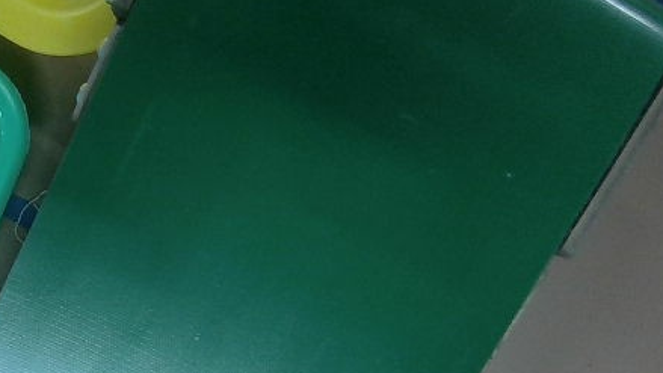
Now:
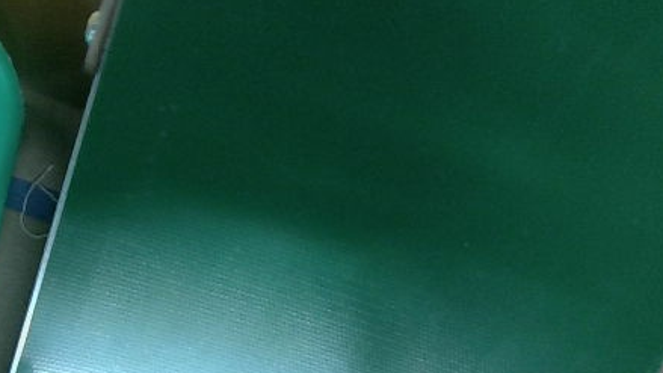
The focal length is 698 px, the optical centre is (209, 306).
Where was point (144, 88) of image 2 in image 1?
[108, 137]
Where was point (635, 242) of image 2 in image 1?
[450, 296]
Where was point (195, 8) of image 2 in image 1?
[150, 88]
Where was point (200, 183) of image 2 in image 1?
[139, 208]
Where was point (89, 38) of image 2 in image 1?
[77, 98]
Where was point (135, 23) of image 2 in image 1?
[108, 93]
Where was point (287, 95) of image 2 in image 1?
[207, 156]
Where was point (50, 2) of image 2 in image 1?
[62, 69]
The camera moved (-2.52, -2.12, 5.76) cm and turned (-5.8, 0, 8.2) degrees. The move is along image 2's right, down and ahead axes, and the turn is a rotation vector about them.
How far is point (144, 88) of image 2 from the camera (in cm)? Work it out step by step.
Match in image 1: (108, 137)
Lens distortion: small
With the camera's turn undone = (108, 137) rotated by (5.8, 0, -8.2) degrees = (76, 77)
Parallax in x = 76 - 144 = -68 px
Pixels from centre = 76 - 209 = -133 px
Depth = (focal length * move right - pixels from centre * move ahead) / parallax = (698 * (-2.52) - (-133) * 5.76) / (-68) = (-1758.96 - (-766.08)) / (-68) = -992.88 / (-68) = 14.6 cm
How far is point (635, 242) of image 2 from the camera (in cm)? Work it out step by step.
Match in image 1: (450, 296)
Lens distortion: small
With the camera's turn undone = (450, 296) rotated by (5.8, 0, -8.2) degrees = (443, 190)
Parallax in x = 443 - 635 = -192 px
Pixels from centre = 443 - 209 = 234 px
Depth = (focal length * move right - pixels from centre * move ahead) / parallax = (698 * (-2.52) - 234 * 5.76) / (-192) = (-1758.96 - 1347.84) / (-192) = -3106.8 / (-192) = 16.2 cm
